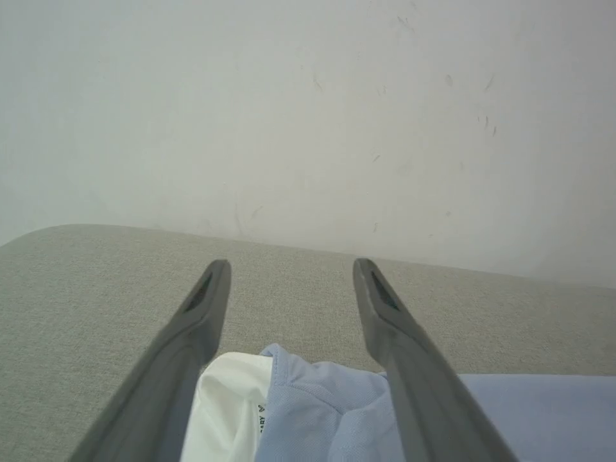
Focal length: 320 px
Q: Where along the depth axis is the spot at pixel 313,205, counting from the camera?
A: ~600 mm
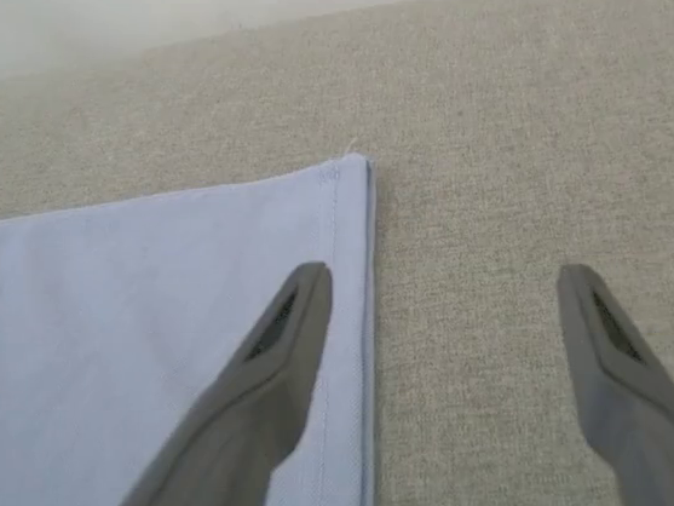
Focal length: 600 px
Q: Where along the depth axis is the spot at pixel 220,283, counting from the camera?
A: ~226 mm
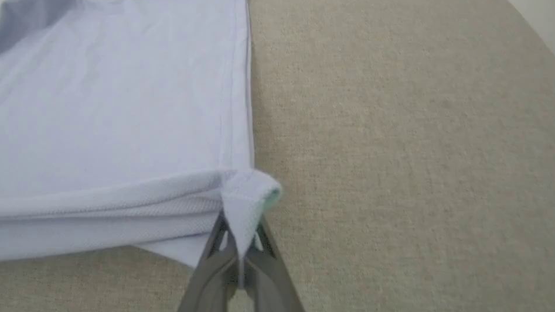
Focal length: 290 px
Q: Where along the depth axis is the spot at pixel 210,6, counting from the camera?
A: ~310 mm
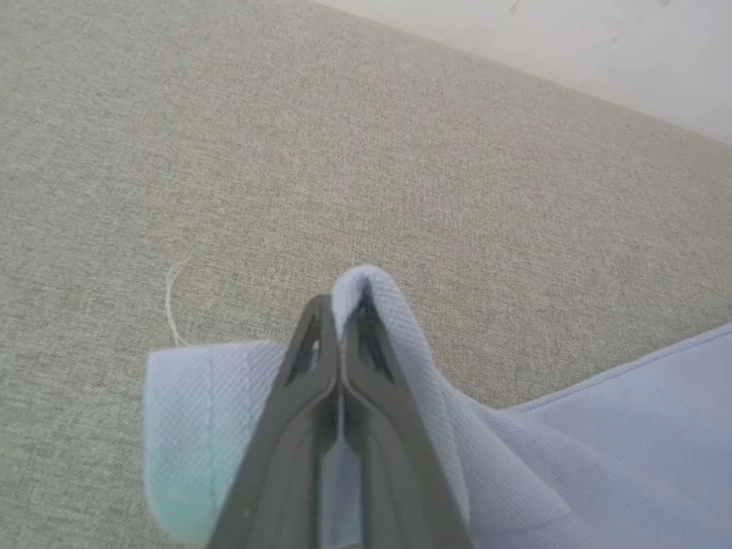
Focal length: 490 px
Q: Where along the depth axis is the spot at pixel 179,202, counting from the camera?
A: ~194 mm
